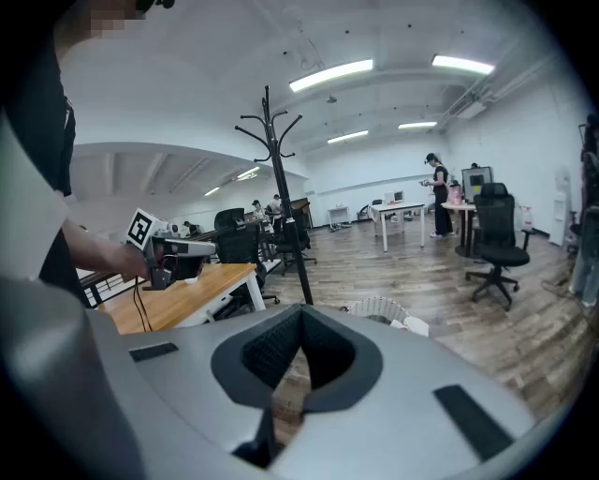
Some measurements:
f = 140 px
Q: distance from camera to the basket at pixel (376,307)?
1. 0.52 m 2. 0.34 m 3. 0.80 m 4. 0.22 m
A: 3.
Q: Let me know the depth of point (248,180).
1. 11.33 m 2. 2.99 m 3. 22.05 m 4. 5.82 m
A: 4.
Q: Tell me: point (202,262) or point (345,171), which is nearer the camera?
1. point (202,262) 2. point (345,171)
A: 1.
